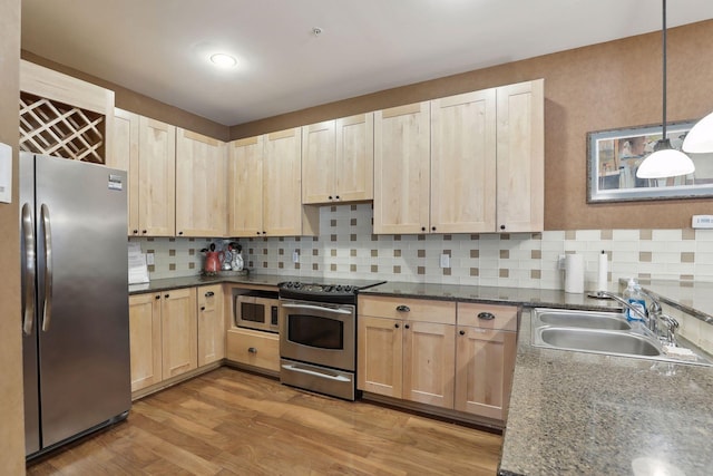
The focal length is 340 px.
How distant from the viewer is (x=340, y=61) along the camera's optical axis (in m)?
2.70

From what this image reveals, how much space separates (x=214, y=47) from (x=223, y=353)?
8.92 feet

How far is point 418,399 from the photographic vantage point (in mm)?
2471

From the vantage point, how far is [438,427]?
7.70 feet

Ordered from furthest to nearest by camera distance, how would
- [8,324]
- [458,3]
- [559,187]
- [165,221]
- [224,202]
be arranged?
[224,202] → [165,221] → [559,187] → [458,3] → [8,324]

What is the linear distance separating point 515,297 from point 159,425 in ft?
8.51

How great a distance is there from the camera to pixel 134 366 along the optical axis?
260cm

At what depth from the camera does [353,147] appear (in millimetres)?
2980

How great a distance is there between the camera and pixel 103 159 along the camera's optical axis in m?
2.47

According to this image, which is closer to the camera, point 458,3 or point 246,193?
point 458,3

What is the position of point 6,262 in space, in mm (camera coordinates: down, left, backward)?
(74, 1061, -1028)

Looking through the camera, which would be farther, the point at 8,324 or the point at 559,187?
the point at 559,187

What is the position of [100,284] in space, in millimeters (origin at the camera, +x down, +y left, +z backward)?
(301, 1647, -2188)

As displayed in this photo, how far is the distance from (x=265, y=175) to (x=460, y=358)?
246 centimetres

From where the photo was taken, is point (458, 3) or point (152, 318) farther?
point (152, 318)

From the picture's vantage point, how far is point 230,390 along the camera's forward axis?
2.90 metres

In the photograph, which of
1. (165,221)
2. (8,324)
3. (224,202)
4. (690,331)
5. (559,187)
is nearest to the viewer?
(8,324)

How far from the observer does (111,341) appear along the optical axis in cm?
228

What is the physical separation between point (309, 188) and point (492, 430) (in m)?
2.42

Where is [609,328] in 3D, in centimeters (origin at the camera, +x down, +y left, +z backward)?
(48, -135, -180)

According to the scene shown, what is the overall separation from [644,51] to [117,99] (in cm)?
415

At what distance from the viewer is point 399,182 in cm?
278

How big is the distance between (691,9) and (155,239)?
446 cm
